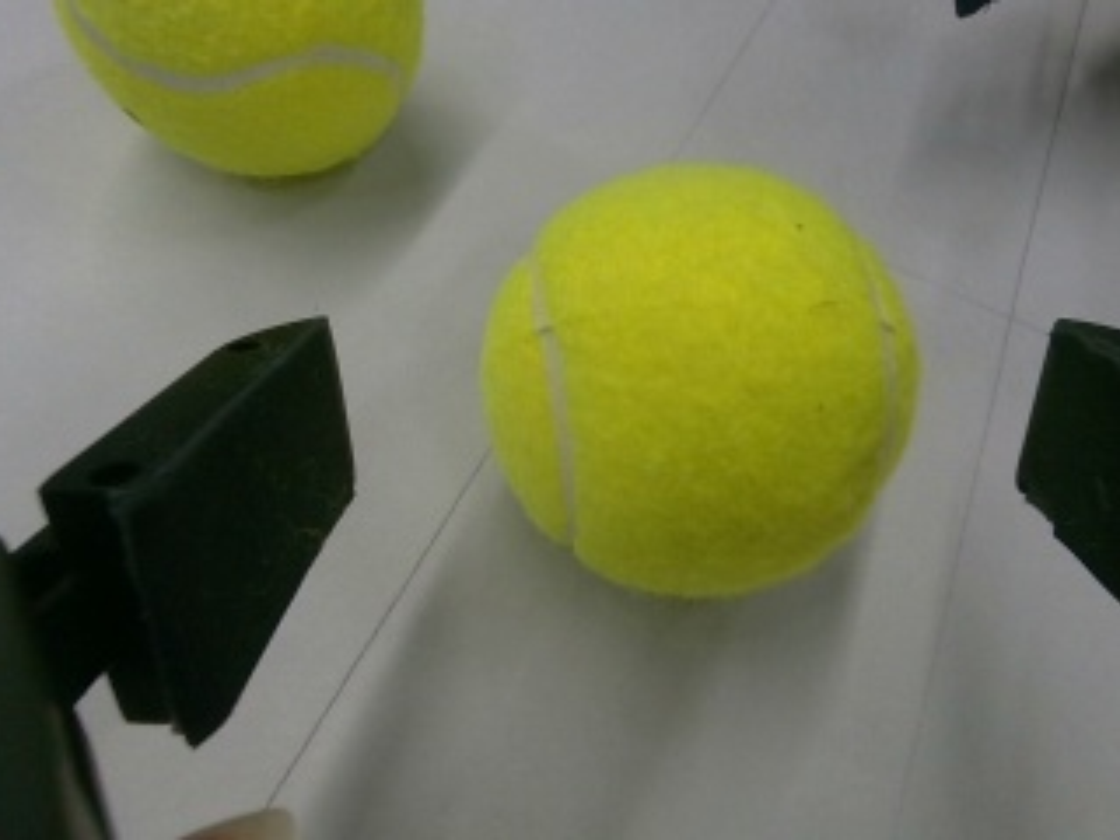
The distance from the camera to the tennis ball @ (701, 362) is 9.0 centimetres.
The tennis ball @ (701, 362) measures 5.9 centimetres across.
